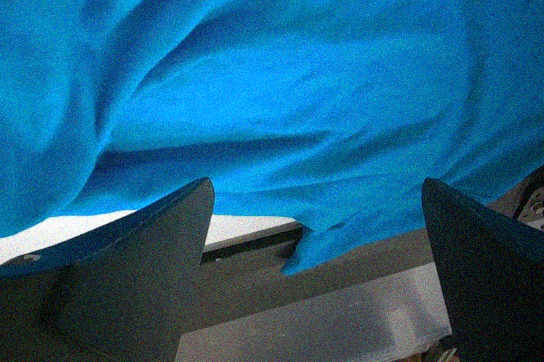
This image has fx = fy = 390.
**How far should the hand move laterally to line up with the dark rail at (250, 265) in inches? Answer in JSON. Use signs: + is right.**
{"right_in": -2.5}

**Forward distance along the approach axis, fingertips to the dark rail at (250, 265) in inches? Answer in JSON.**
{"answer_in": 2.2}

